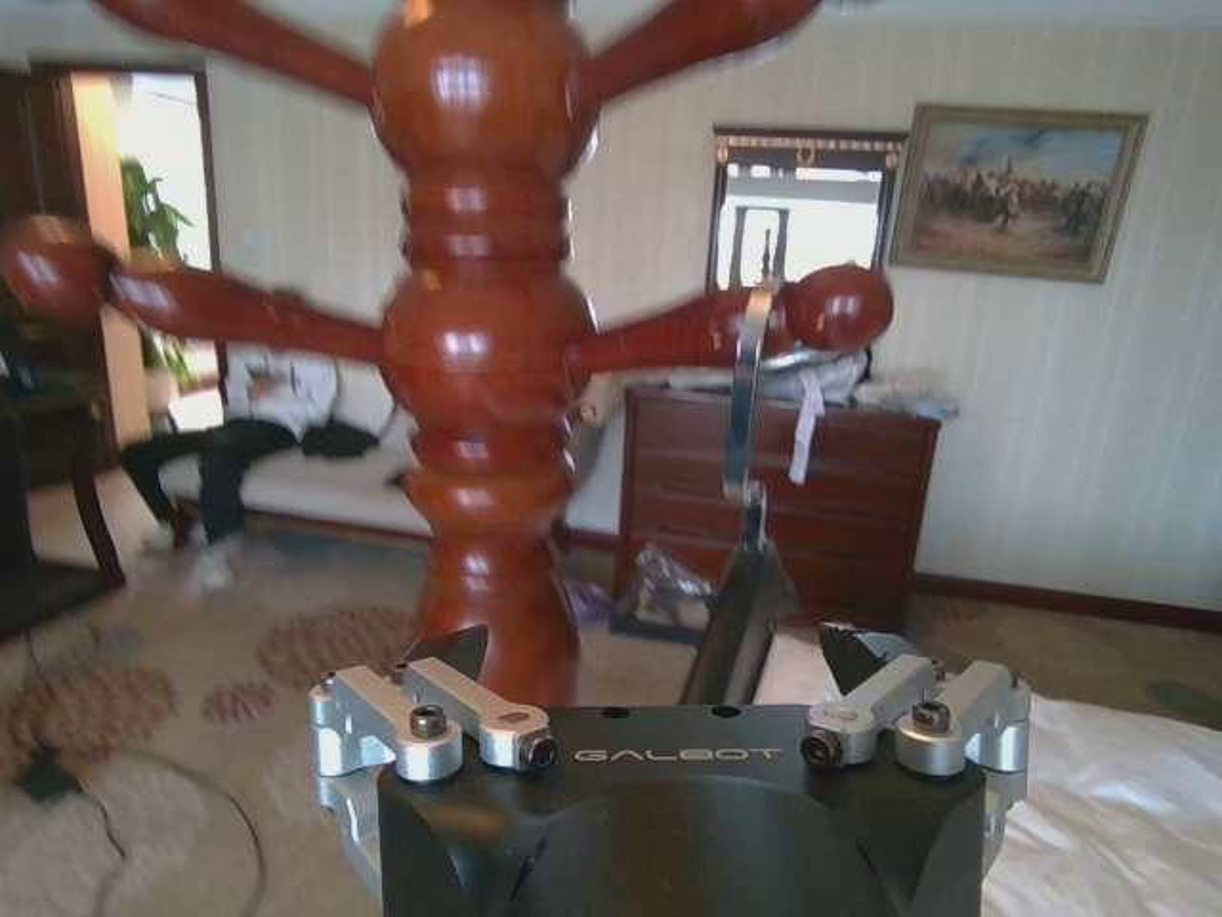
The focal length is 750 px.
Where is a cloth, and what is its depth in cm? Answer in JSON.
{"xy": [273, 386], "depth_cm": 351.2}
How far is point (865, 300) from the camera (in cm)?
22.4
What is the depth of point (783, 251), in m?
3.121
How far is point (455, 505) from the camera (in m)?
0.297
